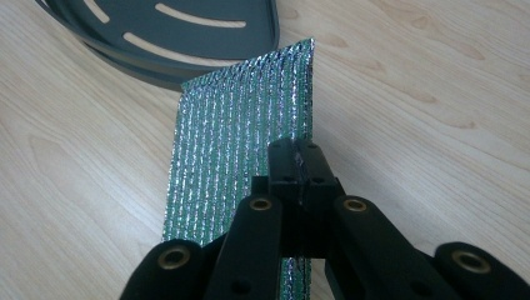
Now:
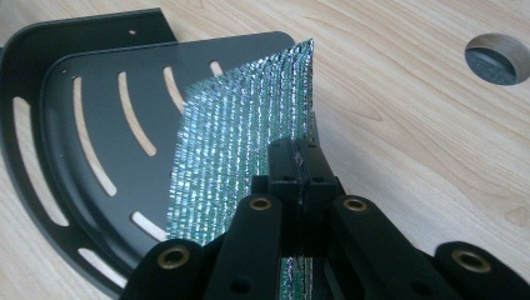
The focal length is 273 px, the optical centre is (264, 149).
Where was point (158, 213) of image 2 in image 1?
[144, 32]
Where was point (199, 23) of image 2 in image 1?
out of view
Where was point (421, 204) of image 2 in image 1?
[351, 18]
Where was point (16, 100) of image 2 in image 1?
out of view
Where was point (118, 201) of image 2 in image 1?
[111, 26]
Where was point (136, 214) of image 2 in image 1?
[127, 34]
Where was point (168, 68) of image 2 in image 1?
out of view
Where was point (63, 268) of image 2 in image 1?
[68, 73]
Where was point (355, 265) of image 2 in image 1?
on the gripper
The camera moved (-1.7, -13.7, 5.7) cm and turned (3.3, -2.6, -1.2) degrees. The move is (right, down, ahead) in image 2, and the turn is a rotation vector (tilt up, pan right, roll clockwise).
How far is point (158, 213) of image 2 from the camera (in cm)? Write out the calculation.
In image 1: (144, 32)
Lens distortion: small
Corrected for the turn = (144, 32) rotated by (-3.3, 2.6, 1.2) degrees = (163, 50)
Parallax in y = 50 - 213 = -163 px
Pixels from centre = 50 - 149 = -99 px
Depth = (focal length · move down - pixels from centre · move ahead) / parallax = (273 · (-13.7) - (-99) · 5.7) / (-163) = (-3740.1 - (-564.3)) / (-163) = -3175.8 / (-163) = 19.5 cm
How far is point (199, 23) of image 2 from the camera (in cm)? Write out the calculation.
In image 1: out of view, so can't triangulate
Estimated depth ≈ 24.7 cm
